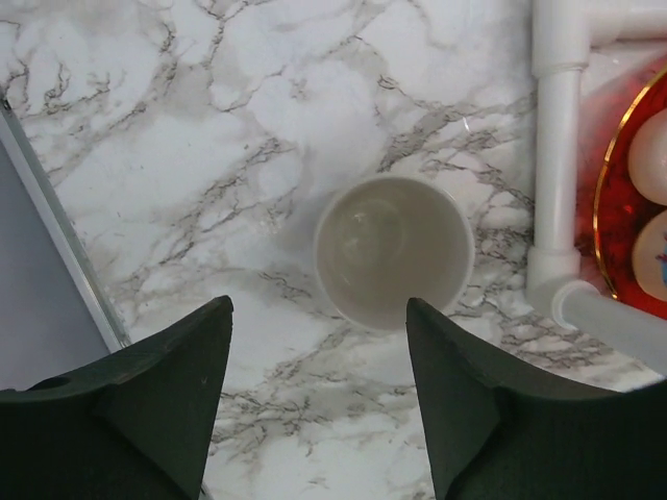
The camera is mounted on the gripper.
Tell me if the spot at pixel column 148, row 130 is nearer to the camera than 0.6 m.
Yes.
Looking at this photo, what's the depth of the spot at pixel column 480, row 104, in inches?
11.4 in.
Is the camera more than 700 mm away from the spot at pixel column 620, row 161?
No.
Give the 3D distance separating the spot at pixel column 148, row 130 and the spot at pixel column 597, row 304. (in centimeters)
31.4 cm.
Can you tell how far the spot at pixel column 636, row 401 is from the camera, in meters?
0.040 m.
